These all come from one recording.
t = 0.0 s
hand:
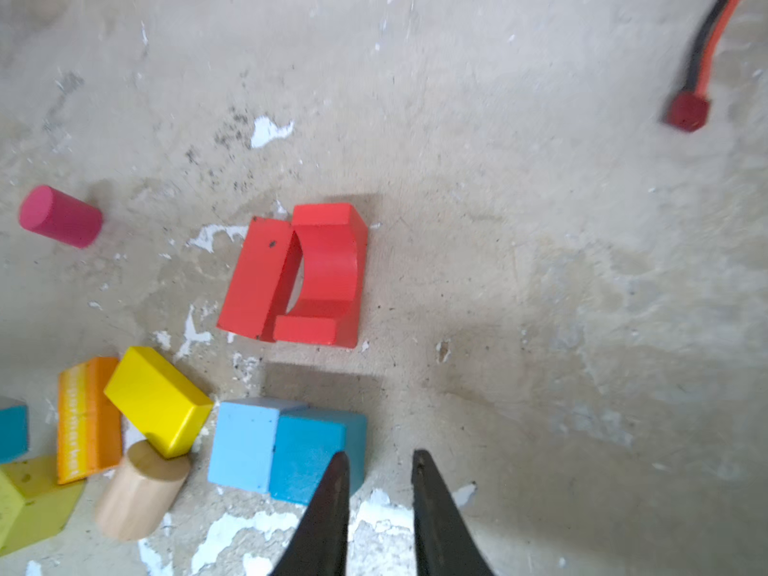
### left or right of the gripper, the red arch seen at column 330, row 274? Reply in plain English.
In the photo, the red arch seen at column 330, row 274 is found to the left of the gripper.

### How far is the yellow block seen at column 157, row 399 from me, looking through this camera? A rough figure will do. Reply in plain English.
The distance between the lens and the yellow block seen at column 157, row 399 is 169 millimeters.

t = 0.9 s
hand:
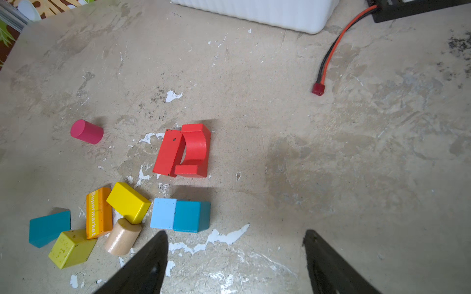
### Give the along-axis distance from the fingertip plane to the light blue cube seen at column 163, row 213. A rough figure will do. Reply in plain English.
To be level with the light blue cube seen at column 163, row 213, the gripper must still advance 73 millimeters.

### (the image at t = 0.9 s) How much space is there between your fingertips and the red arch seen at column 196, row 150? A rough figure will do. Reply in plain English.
Straight-line range from the fingertips to the red arch seen at column 196, row 150: 143 millimeters.

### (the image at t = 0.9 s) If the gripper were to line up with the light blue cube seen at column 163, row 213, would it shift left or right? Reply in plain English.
Aligning the TCP with the light blue cube seen at column 163, row 213 requires a shift to the left.

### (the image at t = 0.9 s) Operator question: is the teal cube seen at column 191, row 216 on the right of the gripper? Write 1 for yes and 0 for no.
0

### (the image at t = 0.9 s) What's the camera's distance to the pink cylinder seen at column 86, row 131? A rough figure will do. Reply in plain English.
From where the picture was taken, the pink cylinder seen at column 86, row 131 is about 262 millimeters away.

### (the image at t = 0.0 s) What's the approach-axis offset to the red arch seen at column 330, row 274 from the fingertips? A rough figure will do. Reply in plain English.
Ignoring sideways offset, the red arch seen at column 330, row 274 is ahead of the fingertips along the approach axis by 86 millimeters.

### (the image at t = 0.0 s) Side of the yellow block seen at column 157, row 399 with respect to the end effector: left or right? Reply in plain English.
To reach the yellow block seen at column 157, row 399, the hand has to go left.

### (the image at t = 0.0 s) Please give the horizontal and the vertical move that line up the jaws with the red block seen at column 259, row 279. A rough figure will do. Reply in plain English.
The gripper is lined up with the red block seen at column 259, row 279 once it moves 60 millimeters to the left and 15 millimeters up.

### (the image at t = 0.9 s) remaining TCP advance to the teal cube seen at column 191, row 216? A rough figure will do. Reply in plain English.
The along-axis distance from the fingertips to the teal cube seen at column 191, row 216 works out to 65 millimeters.

